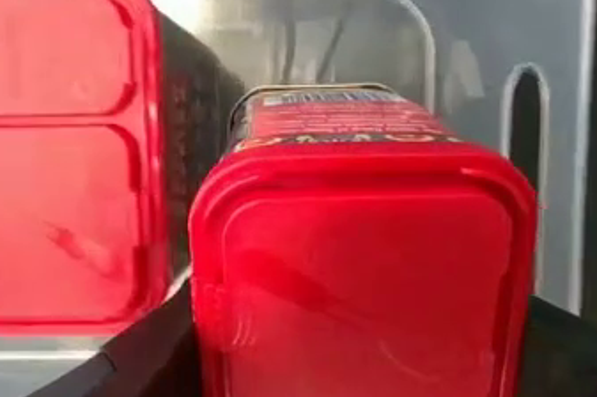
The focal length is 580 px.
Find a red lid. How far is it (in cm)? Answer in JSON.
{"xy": [25, 52], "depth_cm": 9.7}
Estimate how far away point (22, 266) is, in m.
0.10
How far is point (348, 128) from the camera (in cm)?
9.5
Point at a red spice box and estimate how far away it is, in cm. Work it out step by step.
Location: (364, 218)
Opposite edges: (193, 303), (525, 303)
Apparent size = 525 - 193 = 332 px
Real size ≈ 4.7 cm
Distance = focal length · real size / apparent size = 580 · 4.7 / 332 = 8.2 cm
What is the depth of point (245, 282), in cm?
7.9
